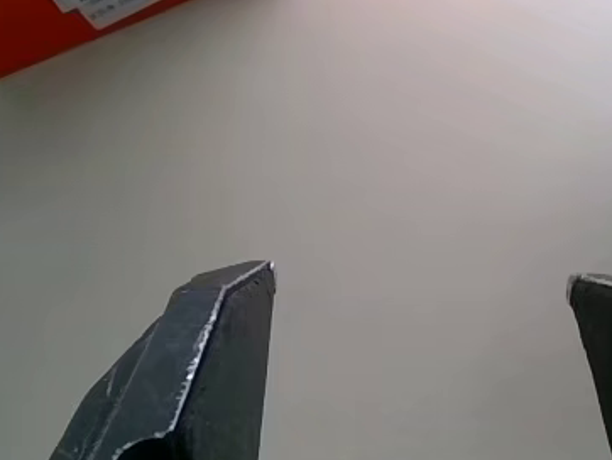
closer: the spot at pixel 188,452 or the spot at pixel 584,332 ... the spot at pixel 188,452
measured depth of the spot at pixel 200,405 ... 7cm
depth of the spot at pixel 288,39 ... 26cm
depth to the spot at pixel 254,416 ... 8cm
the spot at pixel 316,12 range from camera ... 27cm
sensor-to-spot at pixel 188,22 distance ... 28cm
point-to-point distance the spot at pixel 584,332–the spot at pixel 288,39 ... 19cm
